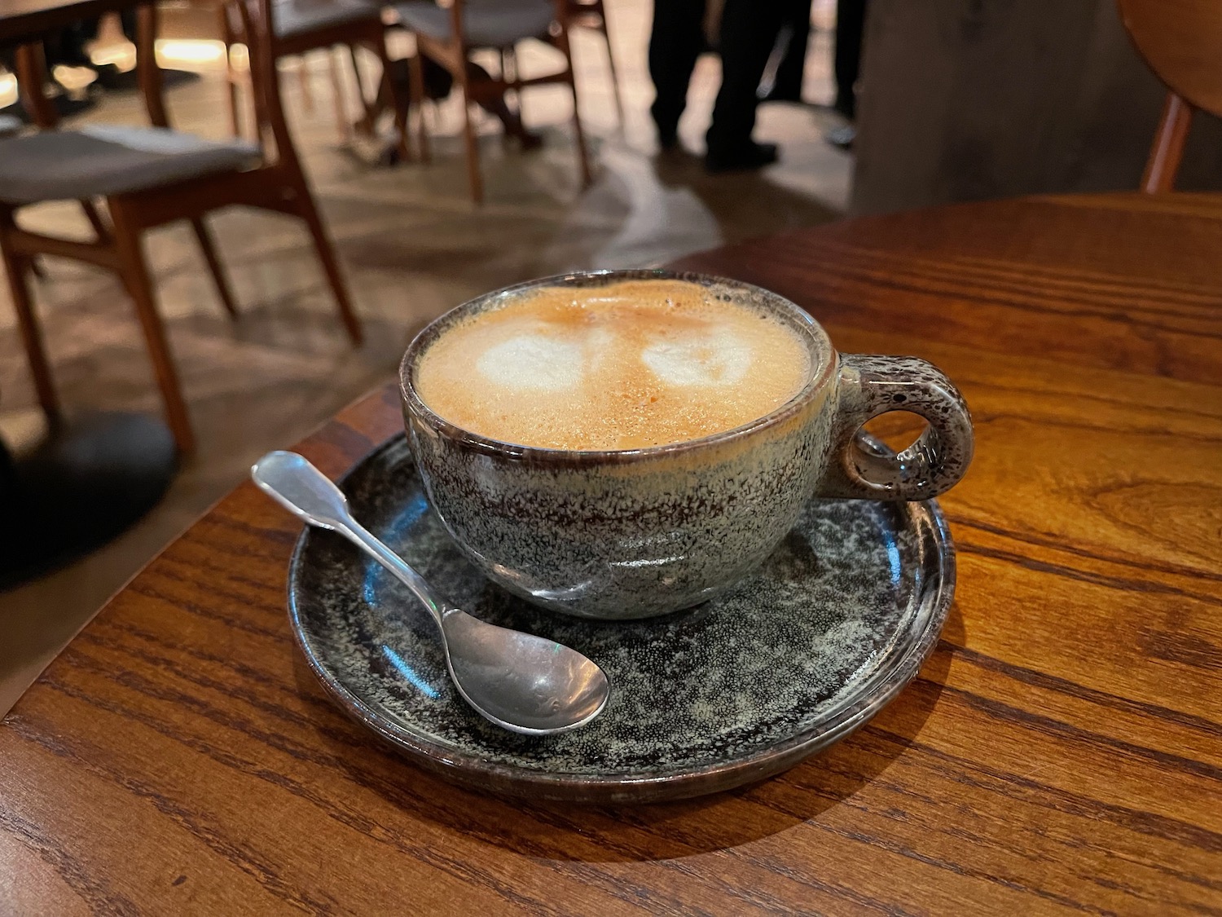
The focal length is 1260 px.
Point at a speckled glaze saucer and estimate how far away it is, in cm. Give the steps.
Position in the image: (655, 667)
Edge pixels: (303, 648), (934, 643)
Size in the image = sqrt((934 - 303)^2 + (648 - 643)^2) = 631 px
Physical size: about 15.4 cm
Depth = focal length * physical size / size in the image = 1260 * 15.4 / 631 = 30.8 cm
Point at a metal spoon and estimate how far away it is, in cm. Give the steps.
Position in the image: (468, 641)
Edge pixels: (261, 460), (583, 724)
Size in the image = sqrt((583 - 261)^2 + (724 - 460)^2) = 416 px
Physical size: about 9.9 cm
Depth = focal length * physical size / size in the image = 1260 * 9.9 / 416 = 30.0 cm
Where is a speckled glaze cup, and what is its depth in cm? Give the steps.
Position in the image: (679, 486)
Edge pixels: (439, 515), (967, 427)
Size in the image = sqrt((967 - 439)^2 + (515 - 427)^2) = 535 px
Physical size: about 12.5 cm
Depth = focal length * physical size / size in the image = 1260 * 12.5 / 535 = 29.4 cm
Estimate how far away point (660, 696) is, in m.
0.29
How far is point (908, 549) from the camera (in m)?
0.34
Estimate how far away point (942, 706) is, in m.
0.30
